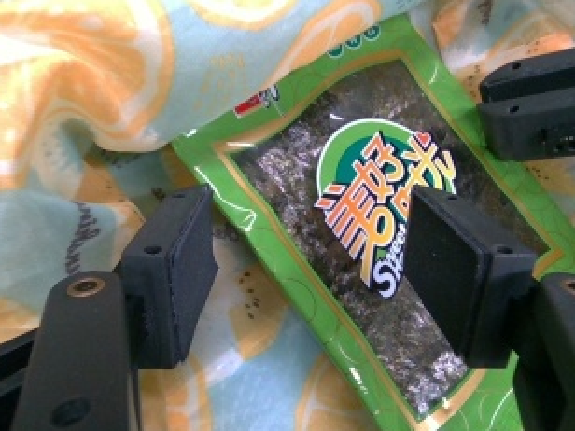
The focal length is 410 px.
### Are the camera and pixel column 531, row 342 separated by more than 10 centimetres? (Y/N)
N

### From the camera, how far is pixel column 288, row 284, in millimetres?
about 108 millimetres

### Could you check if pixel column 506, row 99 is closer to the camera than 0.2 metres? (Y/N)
Y

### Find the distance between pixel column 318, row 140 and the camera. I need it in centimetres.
about 12.6 centimetres

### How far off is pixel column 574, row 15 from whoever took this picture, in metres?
about 0.159 metres

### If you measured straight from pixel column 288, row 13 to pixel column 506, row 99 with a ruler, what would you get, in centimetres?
about 8.5 centimetres

